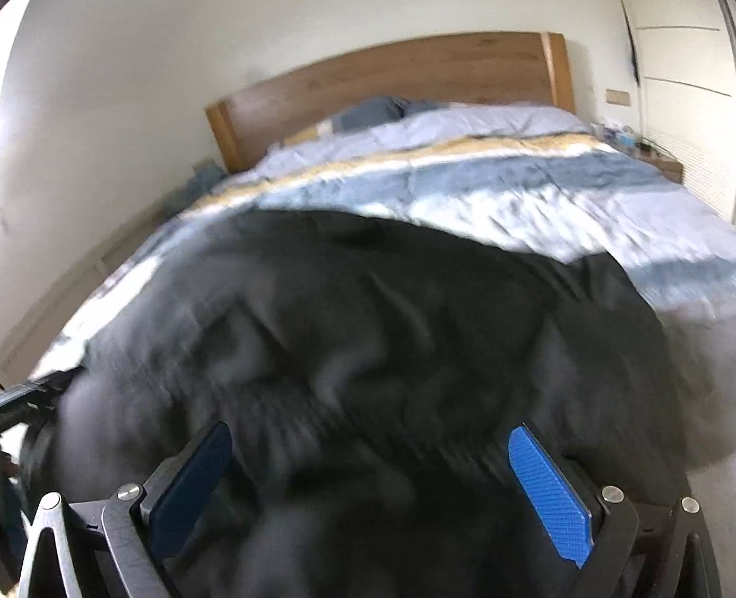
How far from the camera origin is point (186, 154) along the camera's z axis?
1.58 m

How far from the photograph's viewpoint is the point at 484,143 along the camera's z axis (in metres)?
0.96

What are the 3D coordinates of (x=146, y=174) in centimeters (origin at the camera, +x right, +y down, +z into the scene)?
(-126.0, -74.6, 147.1)

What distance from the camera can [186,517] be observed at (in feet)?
0.21

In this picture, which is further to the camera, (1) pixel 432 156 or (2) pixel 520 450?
(1) pixel 432 156

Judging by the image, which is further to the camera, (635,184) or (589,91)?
(589,91)

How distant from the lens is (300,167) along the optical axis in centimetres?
119.7

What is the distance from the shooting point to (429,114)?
1134 millimetres

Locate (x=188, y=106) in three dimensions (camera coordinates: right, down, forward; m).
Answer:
(-1.004, -1.109, 1.414)

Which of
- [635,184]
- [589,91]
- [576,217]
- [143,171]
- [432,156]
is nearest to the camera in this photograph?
[576,217]

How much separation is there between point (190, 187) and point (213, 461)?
182.0cm

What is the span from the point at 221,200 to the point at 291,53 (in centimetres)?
85.3

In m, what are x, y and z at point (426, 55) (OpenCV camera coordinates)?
(0.262, -1.125, 1.181)

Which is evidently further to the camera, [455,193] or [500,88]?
[500,88]

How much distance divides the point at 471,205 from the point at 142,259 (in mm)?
960

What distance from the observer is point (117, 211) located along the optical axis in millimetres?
1286

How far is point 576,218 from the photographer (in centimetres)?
43.0

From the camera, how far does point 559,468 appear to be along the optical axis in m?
0.07

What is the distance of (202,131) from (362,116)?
92.8 centimetres

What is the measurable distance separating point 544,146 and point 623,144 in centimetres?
77.4

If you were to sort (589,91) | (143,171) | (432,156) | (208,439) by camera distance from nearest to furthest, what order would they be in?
(208,439), (432,156), (589,91), (143,171)

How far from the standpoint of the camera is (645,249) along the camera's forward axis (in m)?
0.32

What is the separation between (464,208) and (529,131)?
0.74 m
